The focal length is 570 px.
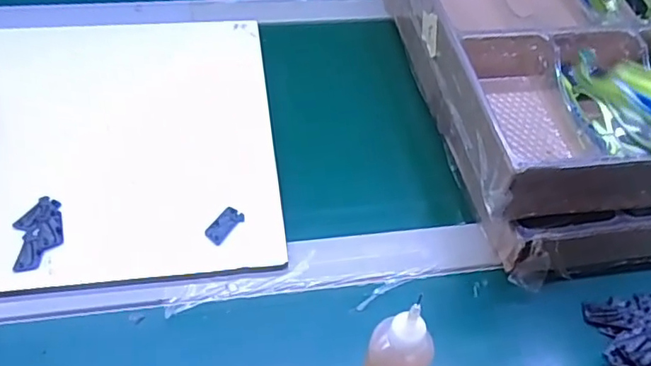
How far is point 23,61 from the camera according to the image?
20.63 inches

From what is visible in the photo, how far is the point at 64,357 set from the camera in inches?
15.00

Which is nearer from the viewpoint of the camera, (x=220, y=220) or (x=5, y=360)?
(x=5, y=360)

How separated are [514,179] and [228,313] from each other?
0.221 metres

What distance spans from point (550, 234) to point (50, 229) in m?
0.370

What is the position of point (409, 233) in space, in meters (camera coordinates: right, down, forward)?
(0.069, 0.042, 0.464)

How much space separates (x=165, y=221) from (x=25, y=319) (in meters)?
0.117

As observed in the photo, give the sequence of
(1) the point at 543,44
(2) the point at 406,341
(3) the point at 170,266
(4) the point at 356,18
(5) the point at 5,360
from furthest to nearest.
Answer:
1. (4) the point at 356,18
2. (1) the point at 543,44
3. (3) the point at 170,266
4. (5) the point at 5,360
5. (2) the point at 406,341

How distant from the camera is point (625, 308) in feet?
1.378

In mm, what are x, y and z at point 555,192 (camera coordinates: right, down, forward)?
(166, 7, 409)

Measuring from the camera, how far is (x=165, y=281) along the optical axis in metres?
0.422

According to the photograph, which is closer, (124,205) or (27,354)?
(27,354)

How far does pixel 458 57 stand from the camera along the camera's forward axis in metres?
0.458

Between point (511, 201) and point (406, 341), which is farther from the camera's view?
point (511, 201)

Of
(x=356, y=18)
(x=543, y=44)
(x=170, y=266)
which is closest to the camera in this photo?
(x=170, y=266)

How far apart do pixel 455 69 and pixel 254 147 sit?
184 millimetres

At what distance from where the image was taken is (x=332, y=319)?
410 mm

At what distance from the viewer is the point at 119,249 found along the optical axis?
429 mm

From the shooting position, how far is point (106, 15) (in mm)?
606

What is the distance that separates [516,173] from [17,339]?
35.5 cm

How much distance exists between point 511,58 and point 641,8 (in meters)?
0.172

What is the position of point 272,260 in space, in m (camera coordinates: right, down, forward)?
(-0.040, 0.059, 0.429)

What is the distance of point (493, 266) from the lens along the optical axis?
1.444 ft
